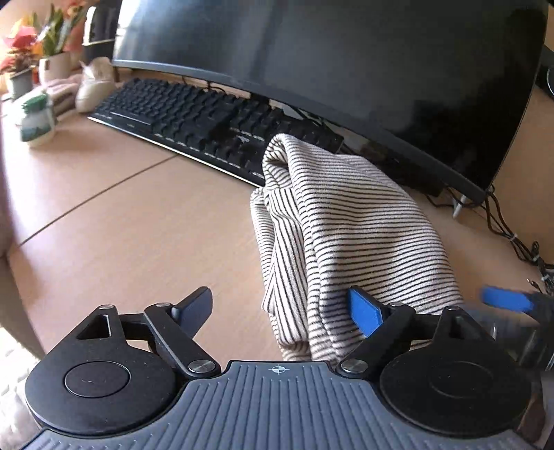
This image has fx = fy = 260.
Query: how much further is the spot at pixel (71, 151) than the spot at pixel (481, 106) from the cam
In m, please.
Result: 0.092 metres.
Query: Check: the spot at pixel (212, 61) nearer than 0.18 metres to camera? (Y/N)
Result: N.
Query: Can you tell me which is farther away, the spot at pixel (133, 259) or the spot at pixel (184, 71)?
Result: The spot at pixel (184, 71).
